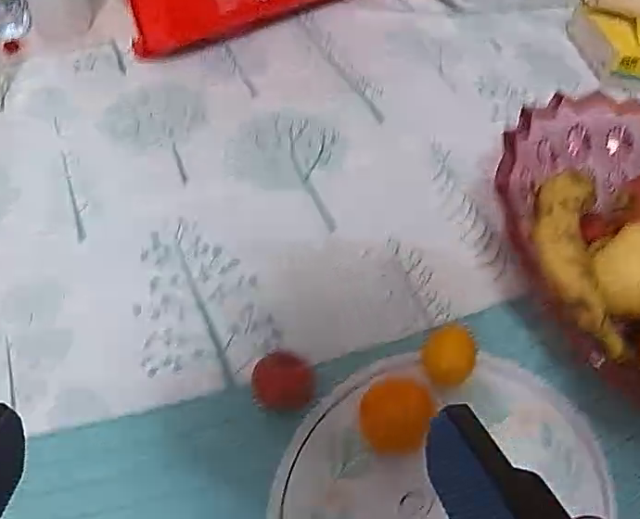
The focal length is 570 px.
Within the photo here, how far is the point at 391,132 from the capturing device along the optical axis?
45.1cm

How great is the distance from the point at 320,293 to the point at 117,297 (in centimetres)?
12.7

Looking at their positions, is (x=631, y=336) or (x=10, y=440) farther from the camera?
(x=631, y=336)

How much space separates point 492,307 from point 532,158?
105mm

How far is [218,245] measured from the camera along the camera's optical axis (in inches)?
14.56

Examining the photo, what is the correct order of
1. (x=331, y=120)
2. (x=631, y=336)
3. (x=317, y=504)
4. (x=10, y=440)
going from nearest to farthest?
(x=10, y=440) < (x=317, y=504) < (x=631, y=336) < (x=331, y=120)

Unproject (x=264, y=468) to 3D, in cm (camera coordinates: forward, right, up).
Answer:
(28.6, -2.7, -11.0)

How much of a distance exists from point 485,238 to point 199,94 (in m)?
0.259

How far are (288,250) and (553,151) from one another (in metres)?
0.207

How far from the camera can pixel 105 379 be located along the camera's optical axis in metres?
0.306

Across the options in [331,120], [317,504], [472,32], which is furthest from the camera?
[472,32]

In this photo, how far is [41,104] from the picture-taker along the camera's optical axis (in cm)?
44.5

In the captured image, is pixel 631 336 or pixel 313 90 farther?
pixel 313 90

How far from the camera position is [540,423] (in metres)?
0.315

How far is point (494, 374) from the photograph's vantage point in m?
0.332

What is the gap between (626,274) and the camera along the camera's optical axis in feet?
1.001

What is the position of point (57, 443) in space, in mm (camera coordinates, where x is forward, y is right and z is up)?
(279, -141, -103)

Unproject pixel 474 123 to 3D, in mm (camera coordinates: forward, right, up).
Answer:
(467, 135, 114)

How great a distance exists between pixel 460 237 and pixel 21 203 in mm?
318

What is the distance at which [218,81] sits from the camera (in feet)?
1.556

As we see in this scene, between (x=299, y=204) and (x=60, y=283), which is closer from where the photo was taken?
(x=60, y=283)

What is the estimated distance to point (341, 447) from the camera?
29.8cm

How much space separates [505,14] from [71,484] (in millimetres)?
628
